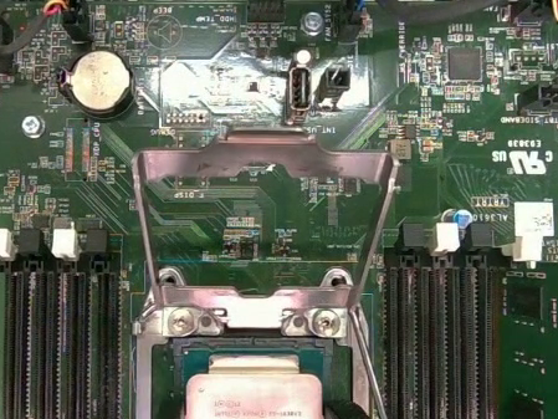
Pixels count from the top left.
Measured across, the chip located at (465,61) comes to 11 millimeters.
